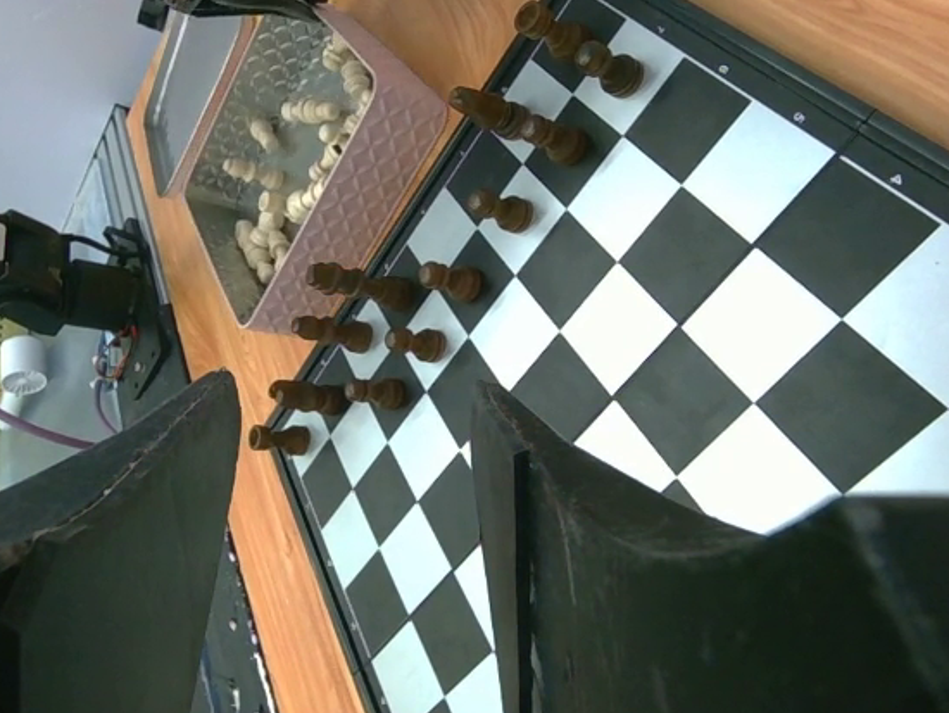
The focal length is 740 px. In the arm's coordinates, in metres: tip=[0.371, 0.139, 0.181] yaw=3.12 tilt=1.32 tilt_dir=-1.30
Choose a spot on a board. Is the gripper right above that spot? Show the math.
Board: at (787, 311)
Spot straight below the gripper: (698, 447)
Gap right in the image ≈ 0.034 m
Gap up in the image ≈ 0.039 m
Image right, in the arm's axes = (cos(yaw), sin(yaw)) = (cos(3.12), sin(3.12)) = (-1.000, 0.022)
Image up, in the arm's axes = (-sin(yaw), cos(yaw)) = (-0.022, -1.000)
Move = gap right × image right + gap up × image up = 0.034 × (-1.000, 0.022) + 0.039 × (-0.022, -1.000) = (-0.035, -0.038) m
Target = tip + move = (0.371, 0.139) + (-0.035, -0.038) = (0.336, 0.101) m
Distance to move = √((-0.035)² + (-0.038)²) = 0.052 m
Lined up (within 0.02 m)? 0.052 ≥ 0.02, so no
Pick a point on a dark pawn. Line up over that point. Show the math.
Dark pawn: at (609, 66)
Spot straight below the gripper: (698, 447)
Gap right in the image ≈ -0.006 m
Gap up in the image ≈ 0.141 m
Image right, in the arm's axes = (cos(yaw), sin(yaw)) = (cos(3.12), sin(3.12)) = (-1.000, 0.022)
Image up, in the arm's axes = (-sin(yaw), cos(yaw)) = (-0.022, -1.000)
Move = gap right × image right + gap up × image up = -0.006 × (-1.000, 0.022) + 0.141 × (-0.022, -1.000) = (0.003, -0.141) m
Target = tip + move = (0.371, 0.139) + (0.003, -0.141) = (0.374, -0.002) m
Distance to move = √(0.003² + (-0.141)²) = 0.141 m
Lined up already (within 0.02 m)? 0.141 ≥ 0.02, so no
